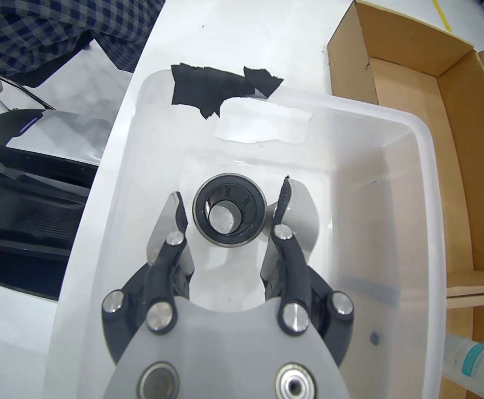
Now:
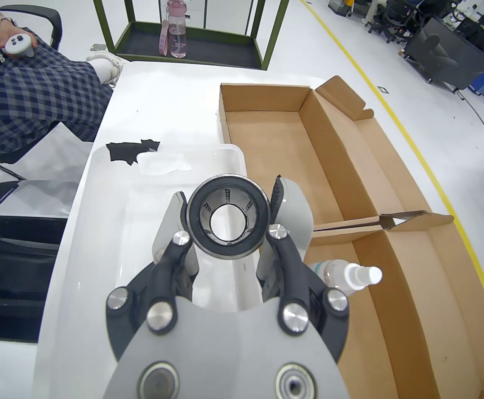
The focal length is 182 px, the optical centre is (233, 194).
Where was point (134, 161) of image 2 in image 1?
[216, 111]
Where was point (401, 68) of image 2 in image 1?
out of view
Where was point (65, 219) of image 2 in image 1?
[94, 166]
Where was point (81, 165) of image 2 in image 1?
[115, 100]
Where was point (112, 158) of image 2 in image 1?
[174, 99]
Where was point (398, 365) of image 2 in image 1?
out of view
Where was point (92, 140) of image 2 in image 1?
[131, 70]
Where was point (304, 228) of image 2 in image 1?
moved
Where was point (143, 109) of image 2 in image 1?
[212, 25]
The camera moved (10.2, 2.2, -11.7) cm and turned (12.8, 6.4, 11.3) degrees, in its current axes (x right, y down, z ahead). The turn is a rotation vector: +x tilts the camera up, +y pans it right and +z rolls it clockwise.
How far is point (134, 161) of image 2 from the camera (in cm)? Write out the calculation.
In image 1: (216, 111)
Lens distortion: small
With the camera's turn undone = (216, 111) rotated by (-12.8, -6.4, -11.3) degrees = (186, 161)
Disparity in x = 186 - 134 = 52 px
Pixels from centre = 186 - 233 = -47 px
Depth = (focal length · move right - pixels from centre · move ahead) / disparity = (182 · 10.2 - (-47) · (-11.7)) / 52 = (1856.4 - 549.9) / 52 = 1306.5 / 52 = 25.1 cm
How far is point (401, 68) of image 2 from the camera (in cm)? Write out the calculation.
In image 1: out of view, so can't triangulate
Depth by eye ≈ 237.1 cm
